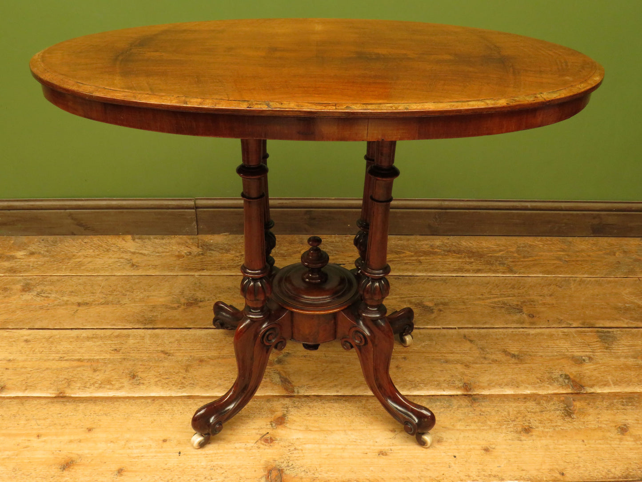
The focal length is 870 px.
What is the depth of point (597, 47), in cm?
232.5
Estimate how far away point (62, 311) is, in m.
2.110
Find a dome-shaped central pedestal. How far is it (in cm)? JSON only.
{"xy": [314, 284], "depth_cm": 181.4}
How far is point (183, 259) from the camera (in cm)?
238.5
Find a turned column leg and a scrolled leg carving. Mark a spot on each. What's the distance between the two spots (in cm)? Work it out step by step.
Turned column leg: pixel (256, 307), depth ~ 170.6 cm
Scrolled leg carving: pixel (379, 370), depth ~ 174.2 cm
Offset in the image plane ~ 27.4 cm
Depth offset = 174.2 - 170.6 = 3.6 cm
Distance = sqrt(offset in the image plane**2 + depth offset**2) = sqrt(27.4**2 + 3.6**2) = 27.6 cm
